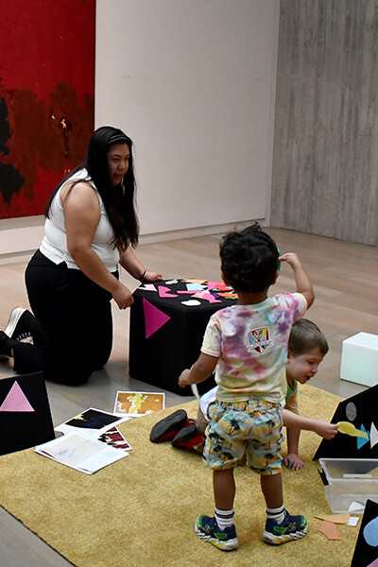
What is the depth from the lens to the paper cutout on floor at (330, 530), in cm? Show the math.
Opposite edges: (321, 522), (339, 539)
Physical size parallel to the image plane ≈ 7.0 cm
Apparent size = √((339 - 321)² + (539 - 522)²) = 25 px
Focal length ≈ 770 px
Distance = focal length × physical size / apparent size = 770 × 7.0 / 25 = 215.6 cm
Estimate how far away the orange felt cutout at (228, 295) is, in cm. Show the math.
Opposite edges: (216, 293), (237, 295)
Physical size parallel to the image plane ≈ 9.2 cm
Apparent size = √((237 - 216)² + (295 - 293)²) = 21 px
Distance = focal length × physical size / apparent size = 770 × 9.2 / 21 = 337.3 cm
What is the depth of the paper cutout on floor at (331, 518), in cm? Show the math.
Opposite edges: (314, 517), (349, 517)
Physical size parallel to the image plane ≈ 10.2 cm
Apparent size = 349 - 314 = 35 px
Distance = focal length × physical size / apparent size = 770 × 10.2 / 35 = 224.4 cm
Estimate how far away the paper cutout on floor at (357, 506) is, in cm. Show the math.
Opposite edges: (348, 507), (364, 507)
Physical size parallel to the image plane ≈ 4.7 cm
Apparent size = 364 - 348 = 16 px
Distance = focal length × physical size / apparent size = 770 × 4.7 / 16 = 226.2 cm
